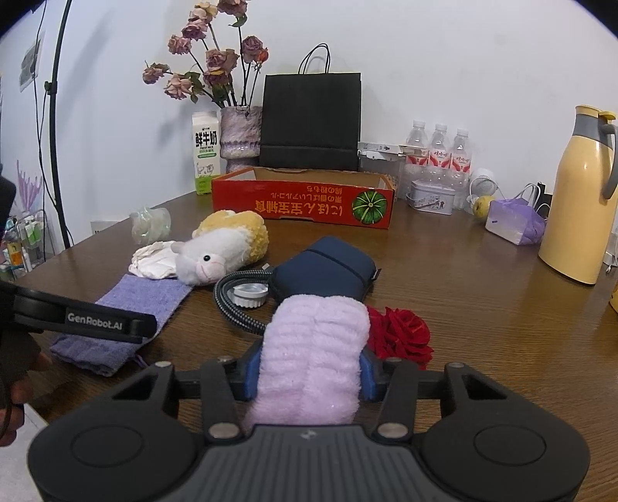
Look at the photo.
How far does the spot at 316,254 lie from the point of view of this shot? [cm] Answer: Approximately 26.0 centimeters.
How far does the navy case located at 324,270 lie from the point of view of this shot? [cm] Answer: Approximately 23.7 centimeters.
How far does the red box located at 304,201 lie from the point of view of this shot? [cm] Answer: Approximately 48.0 centimeters.
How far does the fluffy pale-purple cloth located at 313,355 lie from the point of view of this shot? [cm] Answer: Approximately 11.5 centimeters.
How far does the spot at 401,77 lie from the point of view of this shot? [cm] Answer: Approximately 61.5 centimeters.
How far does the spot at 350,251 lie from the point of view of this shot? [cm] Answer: Approximately 29.8 centimeters.
